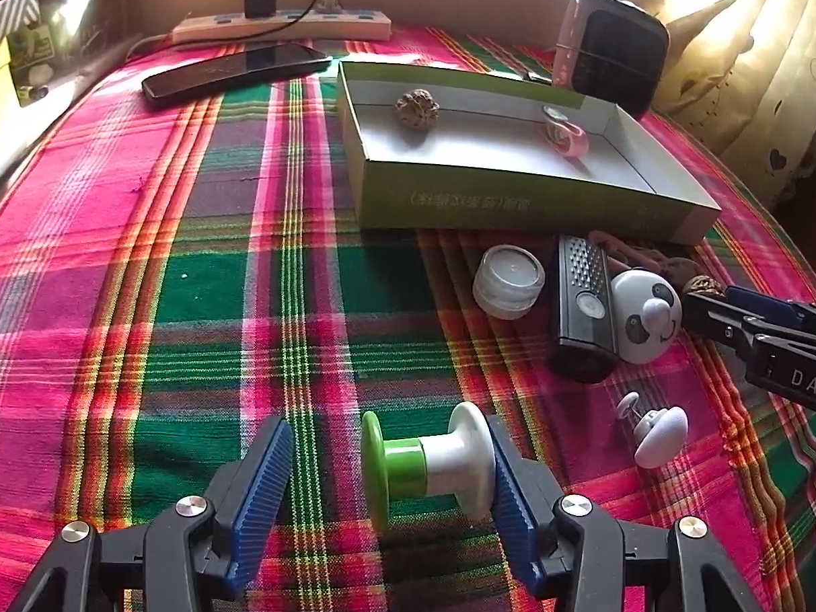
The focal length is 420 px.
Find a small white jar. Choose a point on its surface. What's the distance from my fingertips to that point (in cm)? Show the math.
Where the fingertips would meet: pixel (380, 428), depth ~ 13.1 cm
Small white jar: pixel (507, 281), depth ~ 15.4 cm
Ahead = object depth - fingertip depth = 15.4 - 13.1 = 2.3 cm
Right of the fingertips ~ 4.9 cm
Down from the fingertips ~ -5.0 cm
Total distance = sqrt(ahead**2 + right**2 + down**2) = sqrt(2.3**2 + 4.9**2 + (-5.0)**2) = 7.4 cm
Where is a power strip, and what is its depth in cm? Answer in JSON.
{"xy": [344, 27], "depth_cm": 38.7}
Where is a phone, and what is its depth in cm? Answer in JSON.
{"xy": [233, 71], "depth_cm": 27.9}
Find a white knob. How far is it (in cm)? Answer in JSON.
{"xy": [658, 432], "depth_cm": 11.7}
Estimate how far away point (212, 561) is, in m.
0.064
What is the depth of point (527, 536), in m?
0.071
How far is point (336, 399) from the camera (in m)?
0.136
